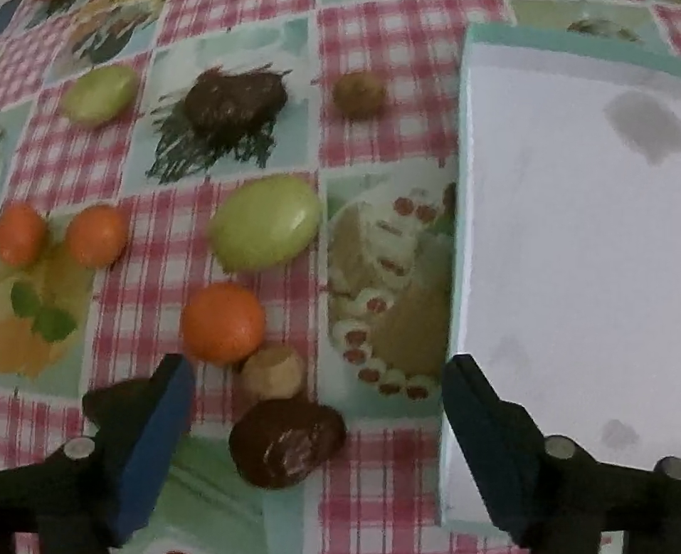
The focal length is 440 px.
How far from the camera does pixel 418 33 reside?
0.234m

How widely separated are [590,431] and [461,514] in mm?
64

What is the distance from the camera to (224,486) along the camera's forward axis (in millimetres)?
175

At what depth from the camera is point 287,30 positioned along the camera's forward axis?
9.94 inches

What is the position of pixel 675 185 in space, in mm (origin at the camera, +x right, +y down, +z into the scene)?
(182, -45, 181)

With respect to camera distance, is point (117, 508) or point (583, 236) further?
point (583, 236)

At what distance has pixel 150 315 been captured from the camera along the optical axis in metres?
0.207

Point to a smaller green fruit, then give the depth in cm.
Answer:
(100, 95), 23.1 cm

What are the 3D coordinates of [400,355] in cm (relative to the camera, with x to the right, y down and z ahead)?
(2.6, 3.4, 18.4)

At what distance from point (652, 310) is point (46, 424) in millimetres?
317

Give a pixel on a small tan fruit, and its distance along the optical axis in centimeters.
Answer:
[272,372], 16.8 centimeters

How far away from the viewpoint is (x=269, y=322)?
0.649 ft

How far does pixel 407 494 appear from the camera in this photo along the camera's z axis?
0.540 feet

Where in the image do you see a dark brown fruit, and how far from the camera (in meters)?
[285,443], 0.153 meters

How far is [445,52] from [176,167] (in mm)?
173

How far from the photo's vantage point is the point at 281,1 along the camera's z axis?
0.260m

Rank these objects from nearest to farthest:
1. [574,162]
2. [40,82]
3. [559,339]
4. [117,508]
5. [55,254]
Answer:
[117,508] → [559,339] → [574,162] → [55,254] → [40,82]

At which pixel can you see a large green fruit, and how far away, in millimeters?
(266, 222), 177 millimeters

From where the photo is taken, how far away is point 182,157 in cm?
23.6

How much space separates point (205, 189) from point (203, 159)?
0.068 ft

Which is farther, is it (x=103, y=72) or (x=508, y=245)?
(x=103, y=72)

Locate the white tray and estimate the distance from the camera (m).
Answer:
[636, 257], 0.175 m
